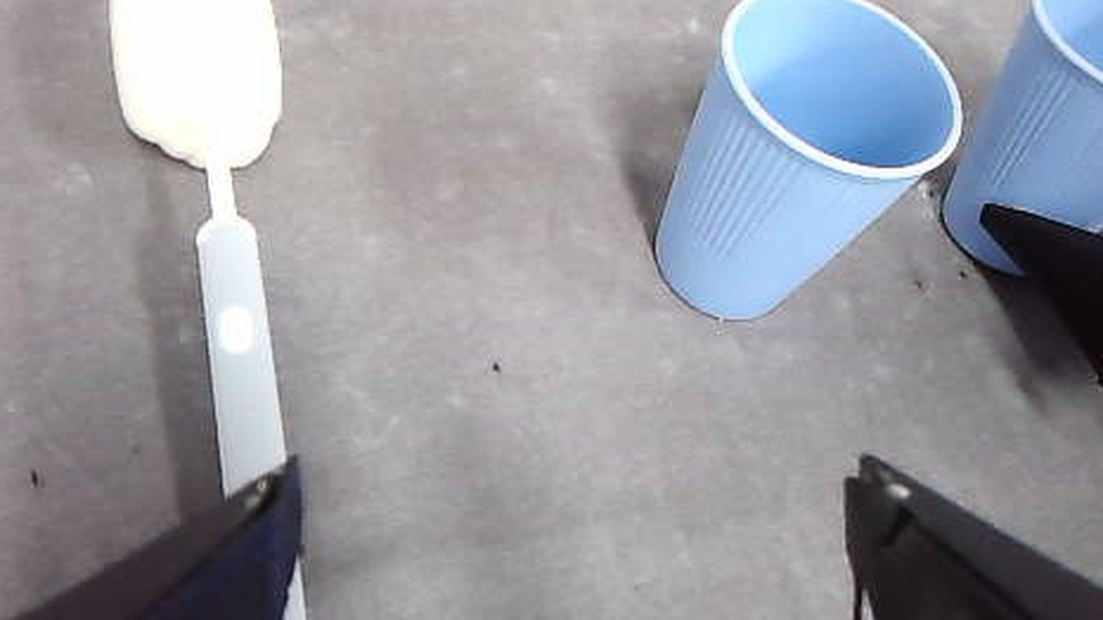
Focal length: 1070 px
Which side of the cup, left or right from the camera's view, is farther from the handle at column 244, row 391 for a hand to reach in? right
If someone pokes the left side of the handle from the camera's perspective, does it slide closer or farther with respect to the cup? closer
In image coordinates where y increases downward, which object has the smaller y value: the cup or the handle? the cup
